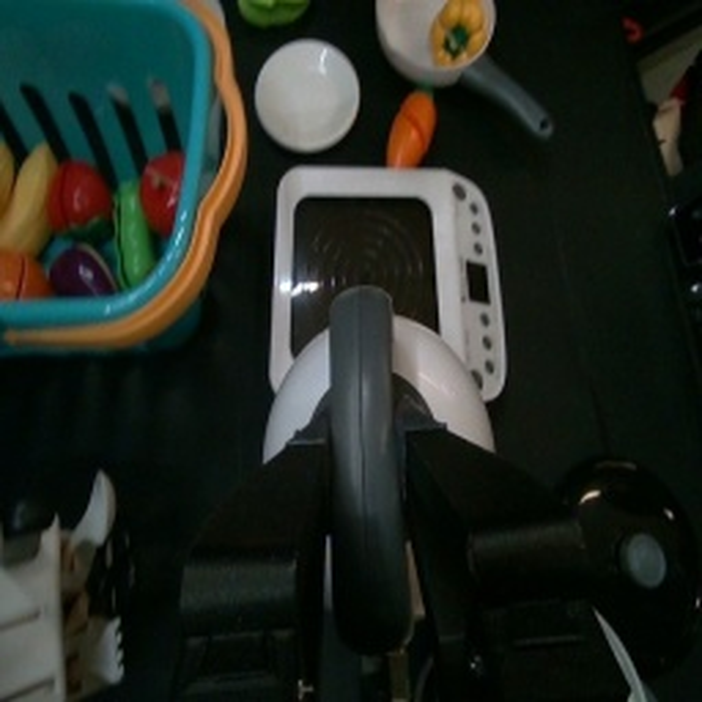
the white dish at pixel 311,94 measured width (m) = 0.098
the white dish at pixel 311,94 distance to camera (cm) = 40.8
